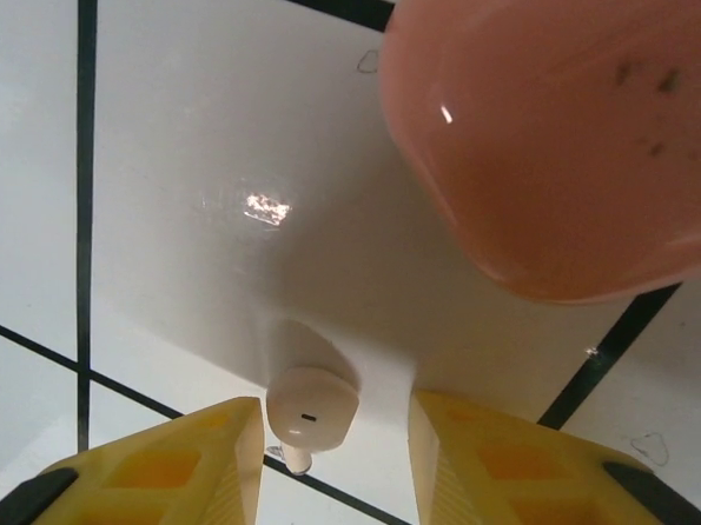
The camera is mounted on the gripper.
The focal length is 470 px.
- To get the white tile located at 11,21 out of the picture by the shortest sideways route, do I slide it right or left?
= left
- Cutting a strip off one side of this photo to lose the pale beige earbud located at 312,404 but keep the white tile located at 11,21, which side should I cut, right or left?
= right
